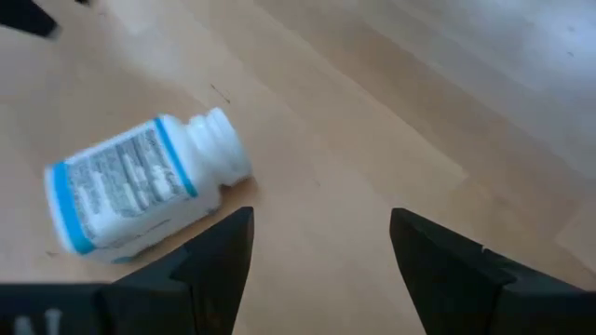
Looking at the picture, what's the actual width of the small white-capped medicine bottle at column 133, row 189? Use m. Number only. 0.052
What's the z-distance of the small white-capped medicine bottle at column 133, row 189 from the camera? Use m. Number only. 0.128
